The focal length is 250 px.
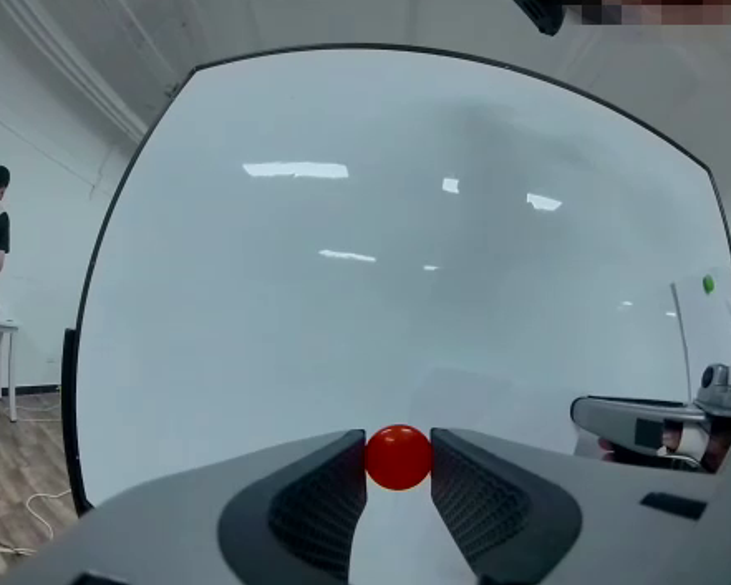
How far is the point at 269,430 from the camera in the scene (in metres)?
0.234

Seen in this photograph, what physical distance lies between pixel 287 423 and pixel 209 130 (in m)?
0.415

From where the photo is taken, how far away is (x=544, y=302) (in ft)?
0.721

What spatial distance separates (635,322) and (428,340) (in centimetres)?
27.0

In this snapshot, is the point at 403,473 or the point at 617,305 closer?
the point at 403,473

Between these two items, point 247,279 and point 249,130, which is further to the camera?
point 249,130

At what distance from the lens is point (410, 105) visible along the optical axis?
11.13 inches

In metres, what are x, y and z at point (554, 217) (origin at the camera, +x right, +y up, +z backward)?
(0.214, 0.091, -0.234)

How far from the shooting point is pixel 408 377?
0.225 metres

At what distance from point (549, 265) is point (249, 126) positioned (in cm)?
42.4

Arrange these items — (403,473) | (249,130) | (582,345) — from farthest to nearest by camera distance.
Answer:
(249,130), (582,345), (403,473)

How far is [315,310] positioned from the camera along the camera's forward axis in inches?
9.79

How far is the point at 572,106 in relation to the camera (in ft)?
0.853

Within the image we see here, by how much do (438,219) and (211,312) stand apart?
266 millimetres

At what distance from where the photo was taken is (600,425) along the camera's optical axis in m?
0.124

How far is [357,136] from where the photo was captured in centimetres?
28.1

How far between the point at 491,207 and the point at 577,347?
182 mm

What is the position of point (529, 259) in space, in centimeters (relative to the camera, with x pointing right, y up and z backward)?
(17.2, 3.8, -22.9)

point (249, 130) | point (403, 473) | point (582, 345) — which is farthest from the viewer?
point (249, 130)

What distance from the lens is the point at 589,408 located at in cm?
13.9

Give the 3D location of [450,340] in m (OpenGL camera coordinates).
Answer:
(0.080, -0.046, -0.226)

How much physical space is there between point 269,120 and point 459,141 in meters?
0.255
